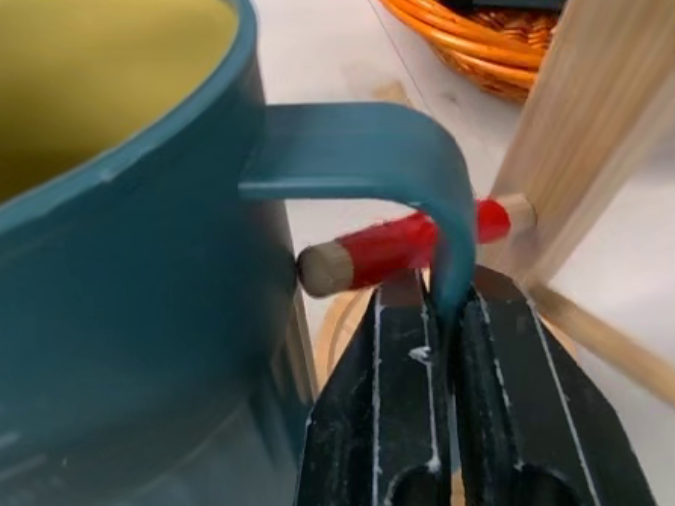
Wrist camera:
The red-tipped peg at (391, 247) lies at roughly 0.094 m from the camera.
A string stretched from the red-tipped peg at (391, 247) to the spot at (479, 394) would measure 0.032 m.
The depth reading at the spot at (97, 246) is 0.057 m.
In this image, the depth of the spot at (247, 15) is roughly 0.074 m.
